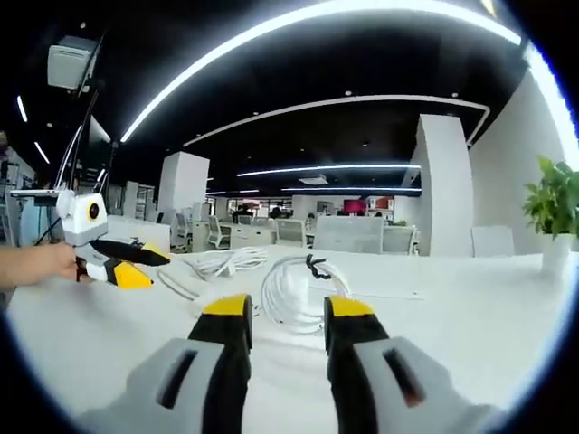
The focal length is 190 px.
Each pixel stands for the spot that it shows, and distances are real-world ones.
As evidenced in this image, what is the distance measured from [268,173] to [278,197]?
744 millimetres

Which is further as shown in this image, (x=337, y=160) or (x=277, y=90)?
(x=337, y=160)

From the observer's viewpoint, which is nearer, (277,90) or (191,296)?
(191,296)

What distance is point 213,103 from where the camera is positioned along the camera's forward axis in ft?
8.594

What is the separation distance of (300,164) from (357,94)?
2.632 m

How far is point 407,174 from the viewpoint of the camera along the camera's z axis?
4173 millimetres

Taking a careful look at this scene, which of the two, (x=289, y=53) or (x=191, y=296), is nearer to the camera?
(x=191, y=296)

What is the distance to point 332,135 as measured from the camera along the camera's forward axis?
3.437m

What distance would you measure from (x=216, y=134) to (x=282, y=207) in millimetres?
2329

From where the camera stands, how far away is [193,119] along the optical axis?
10.012 feet

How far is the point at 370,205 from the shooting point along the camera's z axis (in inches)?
184.95

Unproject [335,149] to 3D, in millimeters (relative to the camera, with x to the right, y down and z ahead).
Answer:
(1027, -1474, 3979)

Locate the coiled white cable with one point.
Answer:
[293, 289]

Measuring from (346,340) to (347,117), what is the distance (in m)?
3.393

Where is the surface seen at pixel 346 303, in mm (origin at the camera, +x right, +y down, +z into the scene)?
(33, 49, 97)

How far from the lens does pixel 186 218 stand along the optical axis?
391.1 cm

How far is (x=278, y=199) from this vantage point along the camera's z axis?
15.518 feet

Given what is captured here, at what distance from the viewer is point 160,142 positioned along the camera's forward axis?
3770 millimetres
